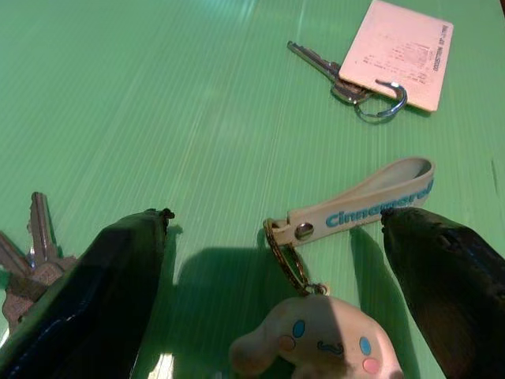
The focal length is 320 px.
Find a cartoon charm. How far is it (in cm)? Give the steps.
Pixel: (311, 344)
Edges: (241, 336), (387, 336)
Apparent size = 387 − 241 = 146 px
Physical size ≈ 4.1 cm
Distance = focal length × physical size ÷ apparent size = 320 × 4.1 ÷ 146 = 9.0 cm
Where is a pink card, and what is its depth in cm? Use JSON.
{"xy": [399, 51], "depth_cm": 15.8}
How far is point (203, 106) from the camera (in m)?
0.142
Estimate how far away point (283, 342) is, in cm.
8.6
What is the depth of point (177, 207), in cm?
11.9
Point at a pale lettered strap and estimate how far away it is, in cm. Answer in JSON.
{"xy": [367, 202], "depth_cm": 11.4}
